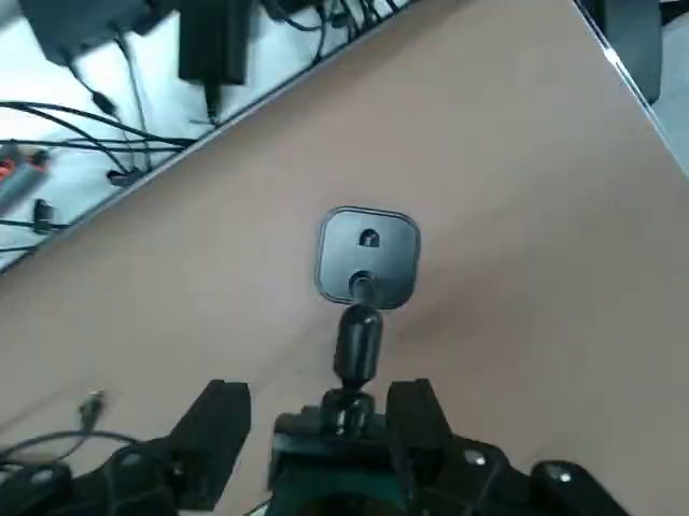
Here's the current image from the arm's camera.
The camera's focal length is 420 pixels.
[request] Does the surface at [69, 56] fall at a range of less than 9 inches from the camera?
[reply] Nope.
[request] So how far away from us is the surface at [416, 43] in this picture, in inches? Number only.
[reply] 21.0
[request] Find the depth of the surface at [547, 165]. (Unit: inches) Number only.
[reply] 20.7
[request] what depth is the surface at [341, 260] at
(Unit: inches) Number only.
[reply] 20.4
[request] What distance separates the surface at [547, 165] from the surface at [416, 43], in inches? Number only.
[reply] 9.0
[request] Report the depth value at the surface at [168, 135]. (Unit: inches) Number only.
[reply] 21.5
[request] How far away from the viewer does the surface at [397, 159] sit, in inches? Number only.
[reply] 21.0
